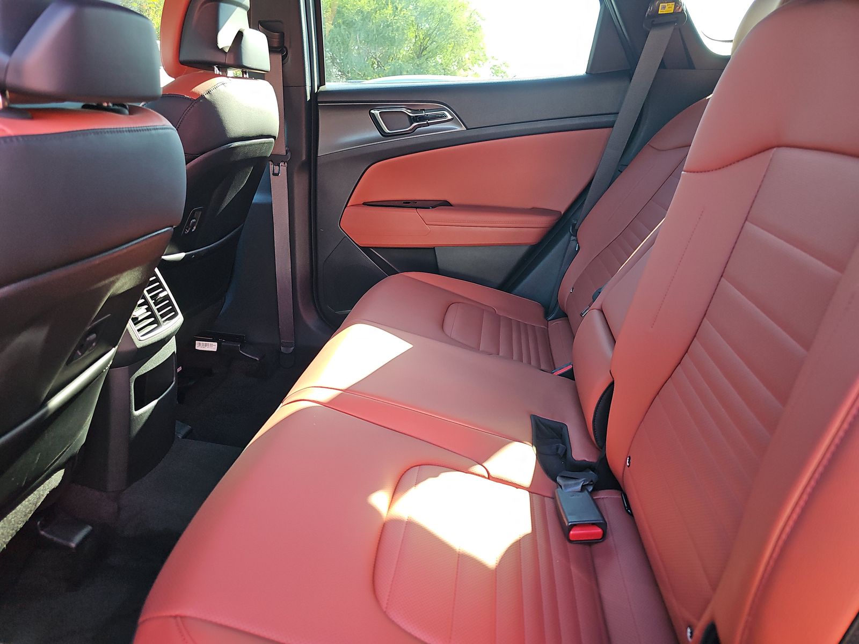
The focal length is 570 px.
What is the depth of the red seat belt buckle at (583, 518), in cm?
81.0
